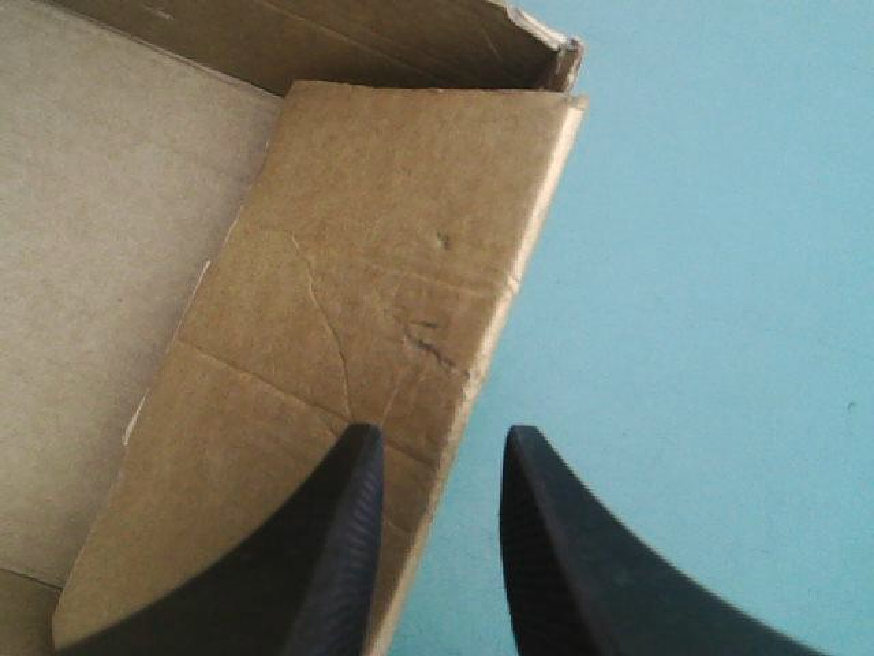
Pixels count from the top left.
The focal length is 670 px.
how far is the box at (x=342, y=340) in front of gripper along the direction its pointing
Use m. 0.035 m.
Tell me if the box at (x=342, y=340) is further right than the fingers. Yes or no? no
